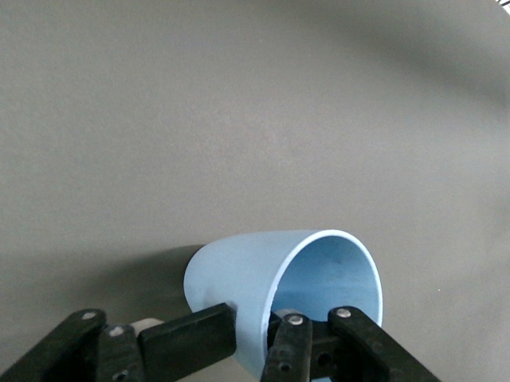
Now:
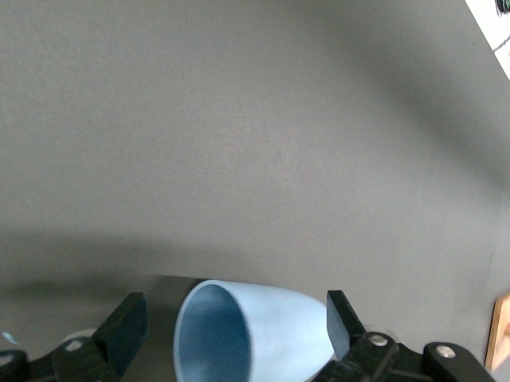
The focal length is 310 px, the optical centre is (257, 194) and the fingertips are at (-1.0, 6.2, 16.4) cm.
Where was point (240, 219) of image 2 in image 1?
[245, 209]
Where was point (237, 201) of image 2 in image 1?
[238, 194]
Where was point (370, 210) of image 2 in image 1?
[372, 164]
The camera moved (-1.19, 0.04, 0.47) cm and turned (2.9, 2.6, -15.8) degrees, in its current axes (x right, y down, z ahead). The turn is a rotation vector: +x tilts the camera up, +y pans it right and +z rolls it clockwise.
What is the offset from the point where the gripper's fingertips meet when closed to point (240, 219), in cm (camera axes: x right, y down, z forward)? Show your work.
Same point in image 1: (245, 209)
Lens distortion: small
With the camera's turn undone = (245, 209) rotated by (-2.9, -2.6, 15.8) degrees = (225, 219)
Parallax in x = 225 - 240 = -15 px
Pixels from centre = 225 - 257 = -32 px
Depth = (focal length * move right - pixels from centre * move ahead) / parallax = (310 * (-1.19) - (-32) * 0.47) / (-15) = (-368.9 - (-15.04)) / (-15) = -353.86 / (-15) = 23.6 cm
Right of the camera = (x - centre x) * depth / focal length = (240 - 257) * 23.6 / 310 = -1.3 cm
Down from the camera = (y - centre y) * depth / focal length = (219 - 194) * 23.6 / 310 = 1.9 cm
Offset = (right, down, depth) - fingertips = (-1.3, 1.9, 23.6) - (-1.0, 6.2, 16.4) = (-0.3, -4.3, 7.2) cm
Between the fingers? no
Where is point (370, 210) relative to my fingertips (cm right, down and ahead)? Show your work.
Same point in image 1: (372, 164)
Lens distortion: small
With the camera's turn undone = (372, 164) rotated by (-2.9, -2.6, 15.8) degrees = (358, 210)
Parallax in x = 358 - 370 = -12 px
Pixels from centre = 358 - 257 = 101 px
Depth = (focal length * move right - pixels from centre * move ahead) / parallax = (310 * (-1.19) - 101 * 0.47) / (-12) = (-368.9 - 47.47) / (-12) = -416.37 / (-12) = 34.7 cm
Right of the camera: about 12.8 cm
Down from the camera: about 1.8 cm
Offset = (right, down, depth) - fingertips = (12.8, 1.8, 34.7) - (-1.0, 6.2, 16.4) = (13.8, -4.4, 18.3) cm
Between the fingers? no
